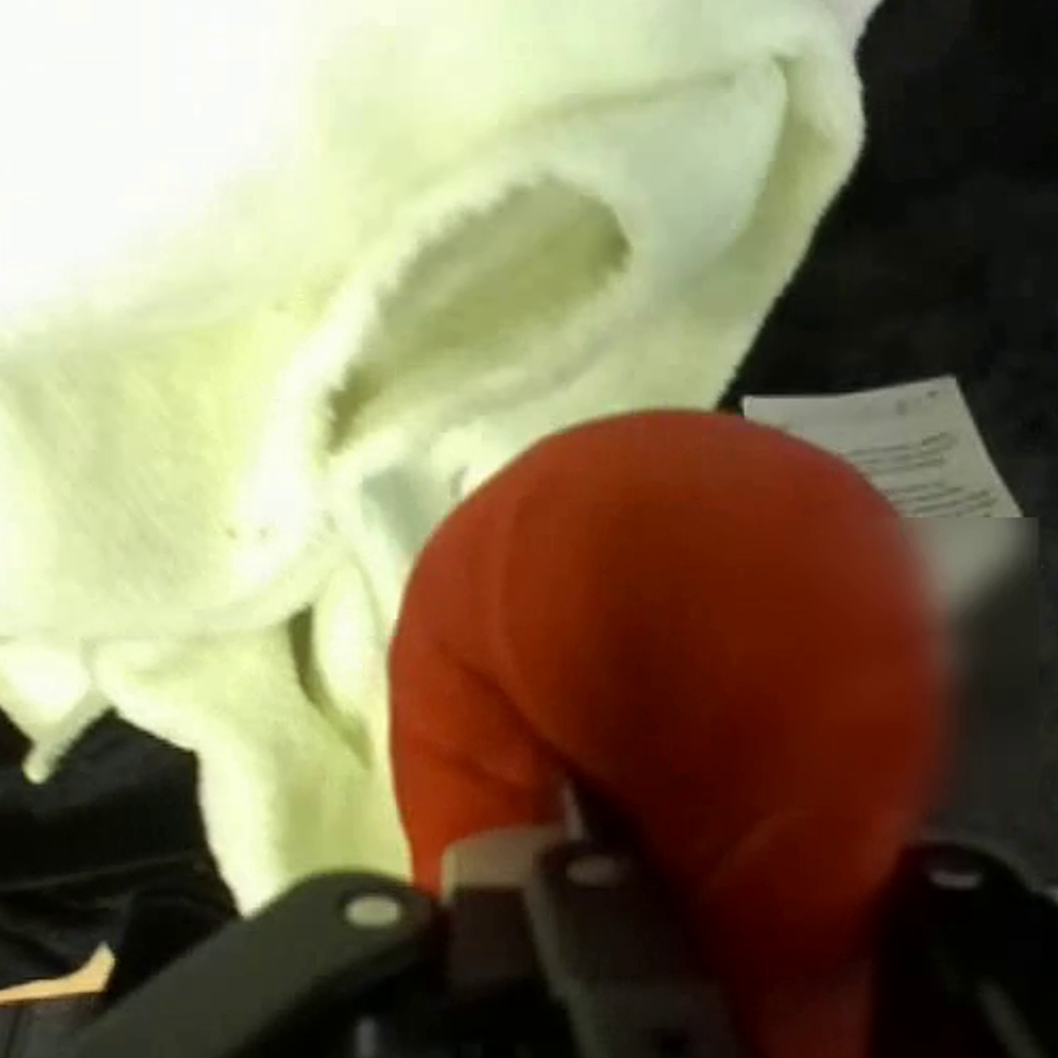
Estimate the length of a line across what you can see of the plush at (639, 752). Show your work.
Real size: about 5.2 cm
Endpoints: (390, 693), (924, 821)
Size in the image = sqrt((924 - 390)^2 + (821 - 693)^2) = 549 px
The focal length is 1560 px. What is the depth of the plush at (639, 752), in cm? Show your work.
Depth = focal length * real size / size in the image = 1560 * 5.2 / 549 = 14.8 cm
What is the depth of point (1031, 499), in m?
0.328
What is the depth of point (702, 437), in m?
0.148
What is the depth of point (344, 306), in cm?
19.6
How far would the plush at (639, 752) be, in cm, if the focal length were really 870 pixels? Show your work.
Depth = focal length * real size / size in the image = 870 * 5.2 / 549 = 8.2 cm
